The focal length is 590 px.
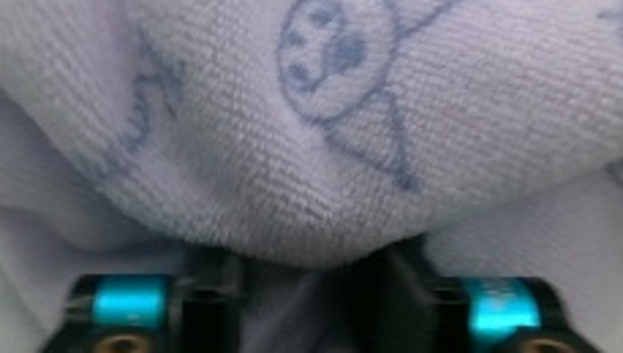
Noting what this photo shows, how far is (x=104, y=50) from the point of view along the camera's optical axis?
0.070 metres

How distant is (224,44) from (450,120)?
28mm

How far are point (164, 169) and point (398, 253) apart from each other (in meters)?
0.034

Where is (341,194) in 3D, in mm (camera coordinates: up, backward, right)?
(-2, -76, 4)

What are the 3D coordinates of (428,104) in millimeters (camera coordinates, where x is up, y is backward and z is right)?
(8, -73, 14)

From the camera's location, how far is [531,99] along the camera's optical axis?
7.2 cm

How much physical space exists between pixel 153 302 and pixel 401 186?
3.5 cm

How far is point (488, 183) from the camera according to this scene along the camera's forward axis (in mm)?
75

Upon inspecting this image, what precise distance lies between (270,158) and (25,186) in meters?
0.036

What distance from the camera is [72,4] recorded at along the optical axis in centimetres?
6.8

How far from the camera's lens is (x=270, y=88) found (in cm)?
7.3

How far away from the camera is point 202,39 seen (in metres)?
0.070

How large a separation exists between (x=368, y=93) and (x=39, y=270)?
55 millimetres

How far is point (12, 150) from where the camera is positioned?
0.253 ft

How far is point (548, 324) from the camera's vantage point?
0.253ft

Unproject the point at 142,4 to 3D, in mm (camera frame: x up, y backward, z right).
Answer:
(20, -70, -20)

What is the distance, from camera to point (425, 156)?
0.243ft

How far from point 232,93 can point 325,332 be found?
1.63 inches
